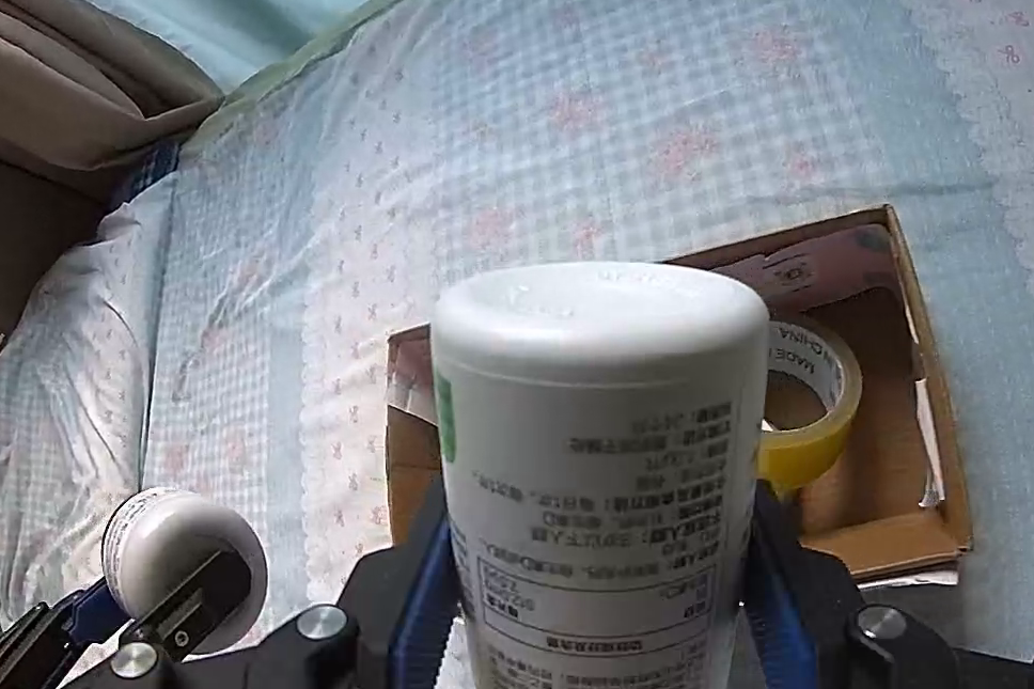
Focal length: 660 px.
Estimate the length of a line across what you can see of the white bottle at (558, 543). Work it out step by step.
Real size: about 4.3 cm
Edges: (452, 543), (747, 543)
Size in the image = 747 - 452 = 295 px
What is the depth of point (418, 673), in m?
0.077
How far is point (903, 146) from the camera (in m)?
0.385
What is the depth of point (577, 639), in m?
0.084
